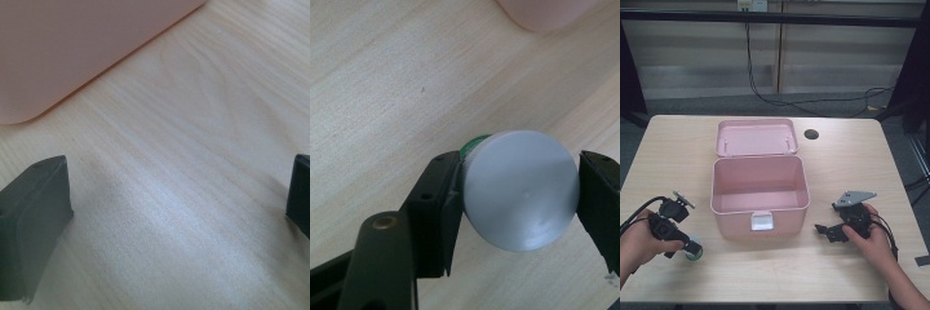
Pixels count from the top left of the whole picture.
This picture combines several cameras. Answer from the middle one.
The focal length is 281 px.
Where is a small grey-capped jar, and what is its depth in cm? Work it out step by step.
Location: (520, 190)
Opposite edges: (521, 130), (521, 251)
Span in pixels = 251 − 130 = 121 px
True span ≈ 3.6 cm
Depth = focal length × true span / span in pixels = 281 × 3.6 / 121 = 8.4 cm
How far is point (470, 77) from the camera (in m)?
0.140
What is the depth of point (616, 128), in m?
0.163
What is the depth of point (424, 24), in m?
0.134
